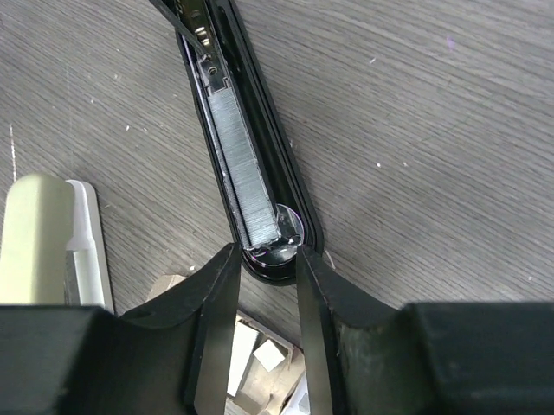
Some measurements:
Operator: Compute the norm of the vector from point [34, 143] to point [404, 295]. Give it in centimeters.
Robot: They're about 25.0 centimeters apart.
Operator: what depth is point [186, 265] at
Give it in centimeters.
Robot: I'd estimate 19.0 centimeters.
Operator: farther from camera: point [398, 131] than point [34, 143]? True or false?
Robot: false
